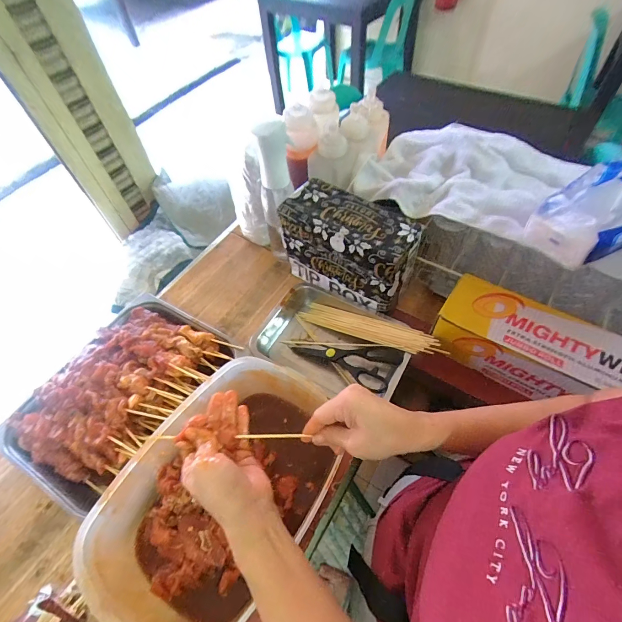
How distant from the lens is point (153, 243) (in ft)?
3.833

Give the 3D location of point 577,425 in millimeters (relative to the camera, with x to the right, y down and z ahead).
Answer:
(199, 85, 244)

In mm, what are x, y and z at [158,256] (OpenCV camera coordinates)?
(-497, -177, 1155)

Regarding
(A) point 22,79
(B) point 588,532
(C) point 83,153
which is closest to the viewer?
(B) point 588,532

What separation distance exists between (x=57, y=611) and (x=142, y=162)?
127.4cm

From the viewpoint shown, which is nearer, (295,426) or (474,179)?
(295,426)

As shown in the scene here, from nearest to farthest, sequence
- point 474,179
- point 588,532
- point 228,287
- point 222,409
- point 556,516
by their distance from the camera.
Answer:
point 588,532
point 556,516
point 222,409
point 474,179
point 228,287

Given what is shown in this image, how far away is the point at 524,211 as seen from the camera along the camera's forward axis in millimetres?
558

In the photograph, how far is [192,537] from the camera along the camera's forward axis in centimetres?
43.2

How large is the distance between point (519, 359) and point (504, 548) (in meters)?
0.355

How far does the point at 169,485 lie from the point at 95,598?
0.412 ft

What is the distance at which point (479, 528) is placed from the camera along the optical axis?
237mm

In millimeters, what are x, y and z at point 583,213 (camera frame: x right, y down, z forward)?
(344, -123, 424)

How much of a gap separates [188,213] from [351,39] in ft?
6.193

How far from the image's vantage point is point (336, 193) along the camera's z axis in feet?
2.021

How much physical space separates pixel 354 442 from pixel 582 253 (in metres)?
0.397

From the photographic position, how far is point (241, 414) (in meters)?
0.402

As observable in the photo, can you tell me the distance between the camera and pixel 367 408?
13.41 inches

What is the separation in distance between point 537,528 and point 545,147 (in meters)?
2.384

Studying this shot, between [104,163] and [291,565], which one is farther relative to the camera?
[104,163]

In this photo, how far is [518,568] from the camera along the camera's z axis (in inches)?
7.83

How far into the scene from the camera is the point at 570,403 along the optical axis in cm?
34.8

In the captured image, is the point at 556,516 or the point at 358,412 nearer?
the point at 556,516
